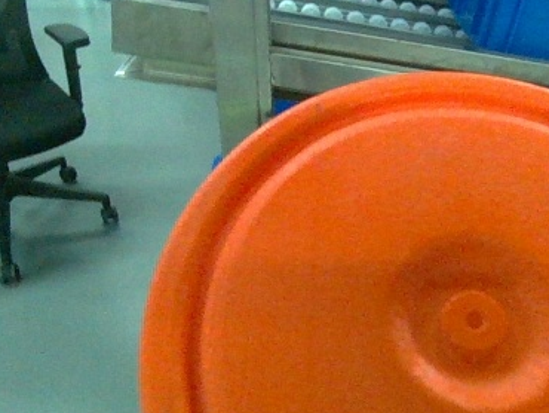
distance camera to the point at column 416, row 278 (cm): 7.5
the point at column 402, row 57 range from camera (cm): 75.3
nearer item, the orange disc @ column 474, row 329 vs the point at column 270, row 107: orange disc @ column 474, row 329
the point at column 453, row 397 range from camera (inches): 2.8
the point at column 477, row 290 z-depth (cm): 7.4
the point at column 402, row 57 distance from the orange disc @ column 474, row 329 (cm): 72.6
